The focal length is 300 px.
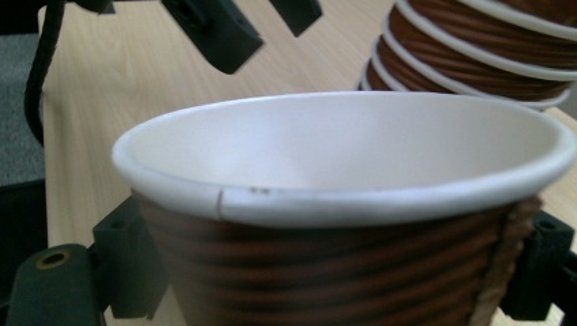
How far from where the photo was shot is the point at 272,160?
0.327 feet

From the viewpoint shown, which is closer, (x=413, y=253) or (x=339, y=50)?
(x=413, y=253)

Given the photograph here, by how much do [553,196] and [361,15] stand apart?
391mm

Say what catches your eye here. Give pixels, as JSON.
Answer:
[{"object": "cup", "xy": [340, 224]}]

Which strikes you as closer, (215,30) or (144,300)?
(144,300)

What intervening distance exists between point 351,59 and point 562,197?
0.939ft

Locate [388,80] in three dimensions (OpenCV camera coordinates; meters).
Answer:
(0.047, -0.038, 0.137)

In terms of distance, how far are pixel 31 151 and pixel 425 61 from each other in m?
1.25

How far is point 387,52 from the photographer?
0.14 meters

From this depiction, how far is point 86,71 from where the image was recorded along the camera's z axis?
0.992ft

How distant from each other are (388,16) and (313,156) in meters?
0.09

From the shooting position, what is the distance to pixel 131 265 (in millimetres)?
69

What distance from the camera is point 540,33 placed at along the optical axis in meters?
0.10

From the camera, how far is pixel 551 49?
0.10m

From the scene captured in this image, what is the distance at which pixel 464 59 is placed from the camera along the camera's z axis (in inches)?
4.36

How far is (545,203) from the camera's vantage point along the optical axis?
0.971 ft

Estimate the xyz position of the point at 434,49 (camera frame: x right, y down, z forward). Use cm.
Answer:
(5.8, -4.5, 11.7)

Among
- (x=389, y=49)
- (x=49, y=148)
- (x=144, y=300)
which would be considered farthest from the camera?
(x=49, y=148)
